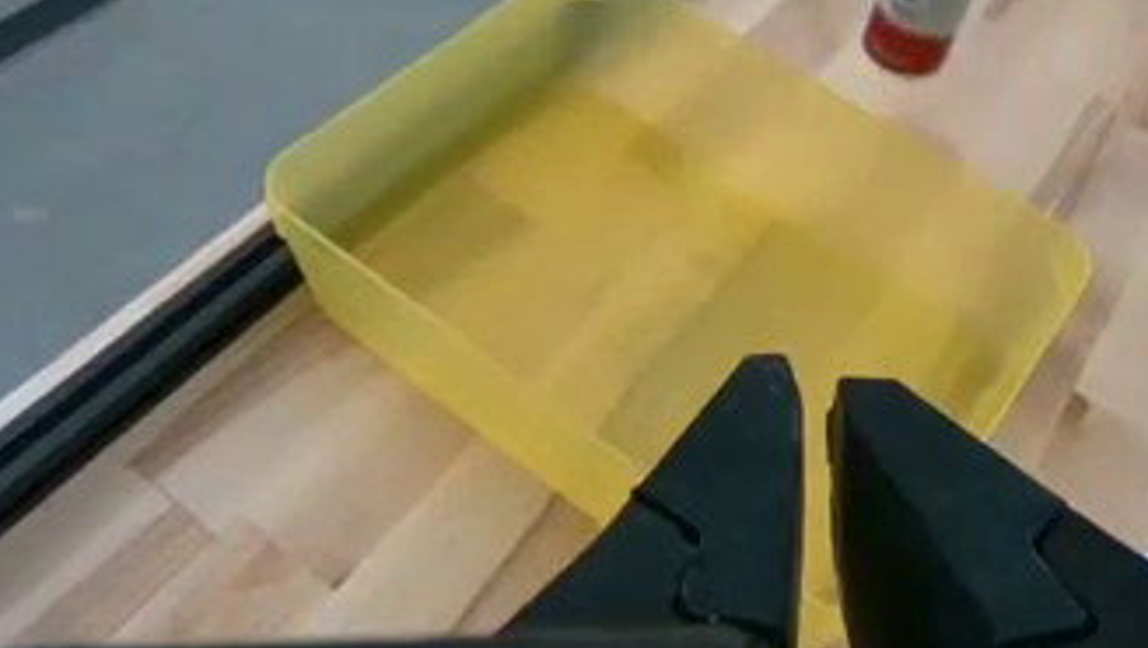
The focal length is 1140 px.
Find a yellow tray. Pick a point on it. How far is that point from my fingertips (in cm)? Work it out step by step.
Where the fingertips would meet: at (828, 412), depth ≈ 11.0 cm
Yellow tray: at (600, 208), depth ≈ 49.0 cm
Forward = object depth − fingertip depth = 49.0 − 11.0 = 38.0 cm
Right of the fingertips ≈ -6.3 cm
Down from the fingertips ≈ -2.2 cm
Distance = √(forward² + right² + down²) = √(38.0² + (-6.3)² + (-2.2)²) = 38.6 cm
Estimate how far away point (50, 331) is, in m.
1.345
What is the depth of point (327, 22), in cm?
175.5
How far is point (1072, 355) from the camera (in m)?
0.478
